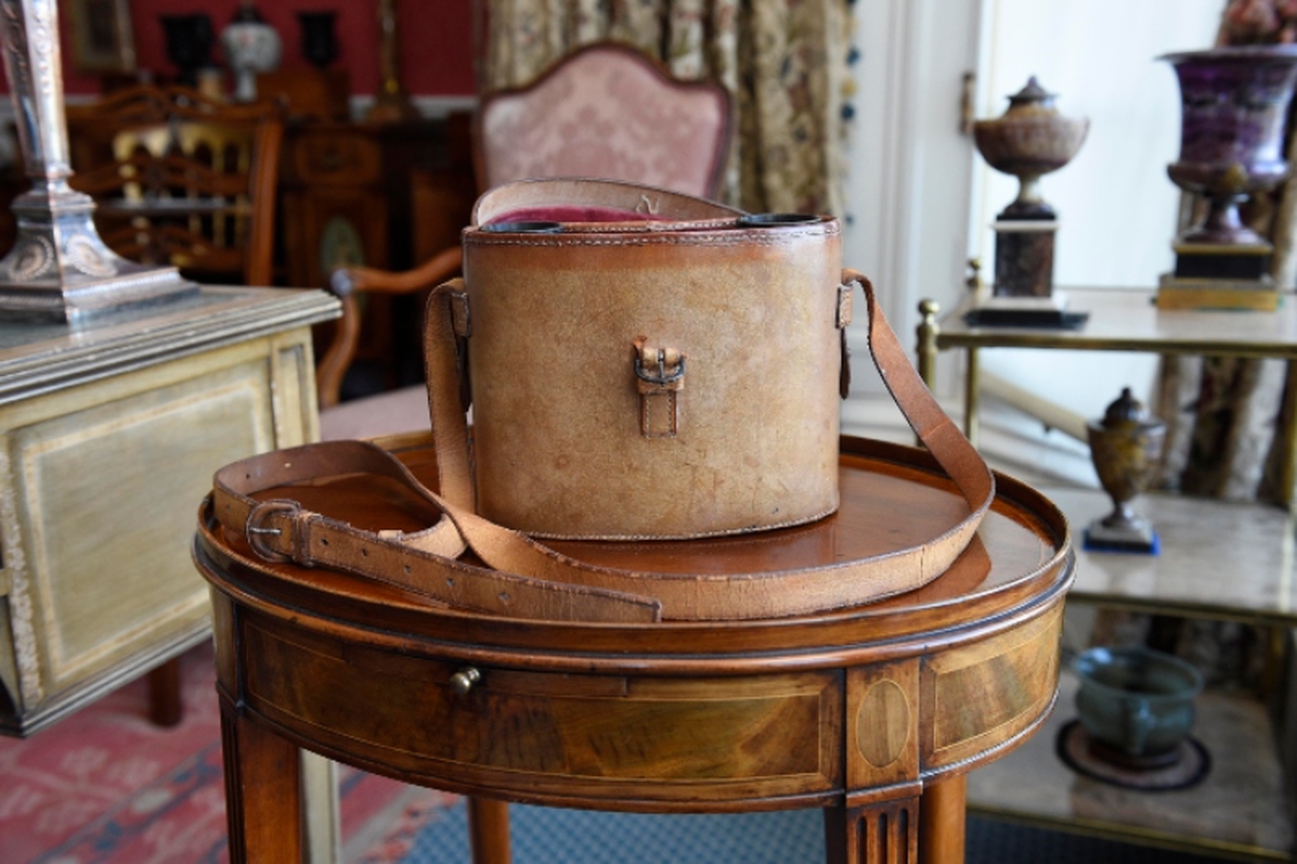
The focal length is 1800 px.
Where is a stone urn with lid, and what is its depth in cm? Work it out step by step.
Pixel: (1124, 472)
Endpoints: (1121, 550), (1129, 388)
Span in pixels = √((1129 − 1121)² + (550 − 388)²) = 162 px
Actual span ≈ 17.2 cm
Distance from the camera = focal length × actual span / span in pixels = 1800 × 17.2 / 162 = 191.1 cm
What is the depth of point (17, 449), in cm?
136.0
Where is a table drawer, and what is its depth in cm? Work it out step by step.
Pixel: (553, 725)
Endpoints: (247, 691), (840, 754)
Span in pixels = √((840 − 247)² + (754 − 691)²) = 596 px
Actual span ≈ 33.3 cm
Distance from the camera = focal length × actual span / span in pixels = 1800 × 33.3 / 596 = 100.6 cm
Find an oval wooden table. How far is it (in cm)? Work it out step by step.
Pixel: (655, 684)
Endpoints: (221, 697), (1057, 658)
Span in pixels = √((1057 − 221)² + (697 − 658)²) = 837 px
Actual span ≈ 47.4 cm
Distance from the camera = focal length × actual span / span in pixels = 1800 × 47.4 / 837 = 101.9 cm
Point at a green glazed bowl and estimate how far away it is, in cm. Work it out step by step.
Pixel: (1137, 699)
Endpoints: (1082, 683), (1192, 715)
Span in pixels = √((1192 − 1082)² + (715 − 683)²) = 115 px
Actual span ≈ 12.7 cm
Distance from the camera = focal length × actual span / span in pixels = 1800 × 12.7 / 115 = 198.8 cm
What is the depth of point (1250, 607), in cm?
176.9
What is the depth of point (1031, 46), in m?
2.443
